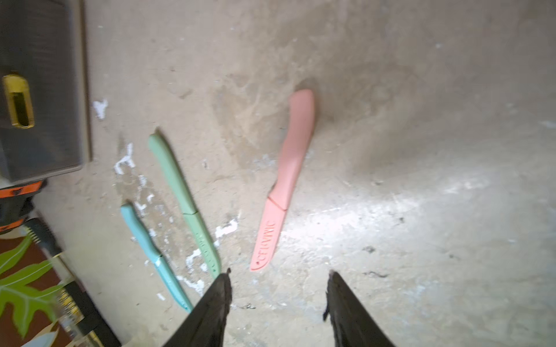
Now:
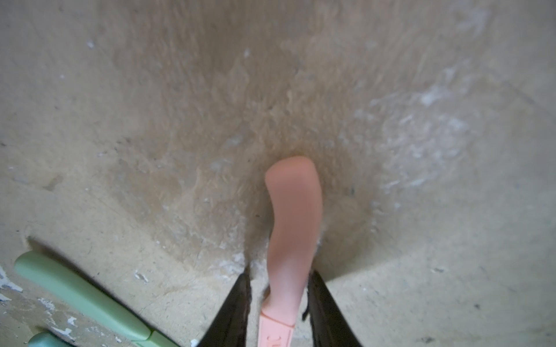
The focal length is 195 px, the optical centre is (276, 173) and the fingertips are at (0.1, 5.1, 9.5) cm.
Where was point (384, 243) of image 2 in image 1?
[346, 157]
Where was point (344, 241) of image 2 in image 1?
[324, 153]
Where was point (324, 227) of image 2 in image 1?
[315, 141]
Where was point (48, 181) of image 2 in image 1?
[184, 93]
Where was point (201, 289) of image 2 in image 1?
[237, 179]
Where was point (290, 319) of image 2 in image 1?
[284, 203]
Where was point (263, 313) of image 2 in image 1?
[269, 196]
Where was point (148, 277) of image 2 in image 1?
[209, 166]
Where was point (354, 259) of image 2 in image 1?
[328, 167]
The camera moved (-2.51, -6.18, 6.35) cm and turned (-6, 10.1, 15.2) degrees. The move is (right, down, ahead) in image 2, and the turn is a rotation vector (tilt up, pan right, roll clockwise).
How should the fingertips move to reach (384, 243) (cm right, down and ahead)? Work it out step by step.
Same point in image 1: (346, 157)
Lens distortion: small
With the camera's turn undone = (346, 157) rotated by (6, -10.1, -15.2) degrees = (301, 125)
Parallax in y = 125 − 243 = -118 px
Pixels from centre = 125 − 173 = -48 px
Depth = (focal length × move down − pixels from centre × move ahead) / parallax = (195 × (-6.18) − (-48) × 6.35) / (-118) = (-1205.1 − (-304.8)) / (-118) = -900.3 / (-118) = 7.6 cm
Right of the camera ≈ 4.3 cm
Down from the camera ≈ 2.6 cm
Offset = (right, down, depth) − fingertips = (4.3, 2.6, 7.6) − (0.1, 5.1, 9.5) = (4.2, -2.5, -1.9) cm
Would closing now pinch that exact spot? no
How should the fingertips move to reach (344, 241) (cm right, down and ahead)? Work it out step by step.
Same point in image 1: (324, 153)
Lens distortion: small
With the camera's turn undone = (324, 153) rotated by (6, -10.1, -15.2) degrees = (280, 126)
Parallax in y = 126 − 241 = -115 px
Pixels from centre = 126 − 173 = -47 px
Depth = (focal length × move down − pixels from centre × move ahead) / parallax = (195 × (-6.18) − (-47) × 6.35) / (-115) = (-1205.1 − (-298.45)) / (-115) = -906.65 / (-115) = 7.9 cm
Right of the camera ≈ 2.8 cm
Down from the camera ≈ 2.6 cm
Offset = (right, down, depth) − fingertips = (2.8, 2.6, 7.9) − (0.1, 5.1, 9.5) = (2.7, -2.5, -1.6) cm
Would closing now pinch that exact spot? no
